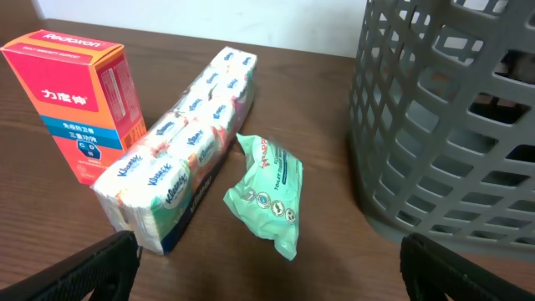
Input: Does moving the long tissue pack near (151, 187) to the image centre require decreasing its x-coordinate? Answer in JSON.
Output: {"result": "no"}
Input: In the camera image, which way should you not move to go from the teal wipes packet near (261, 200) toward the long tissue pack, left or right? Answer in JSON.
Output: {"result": "right"}
